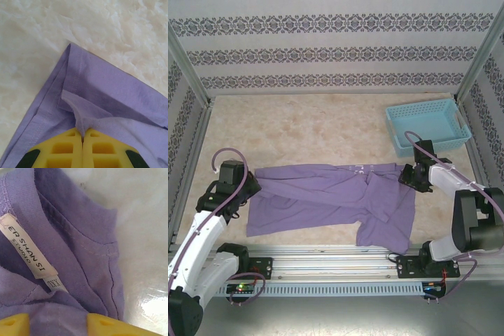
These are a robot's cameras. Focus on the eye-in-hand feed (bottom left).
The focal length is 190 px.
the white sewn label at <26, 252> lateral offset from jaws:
Left: 0.016 m.
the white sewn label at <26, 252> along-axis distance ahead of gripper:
0.018 m.
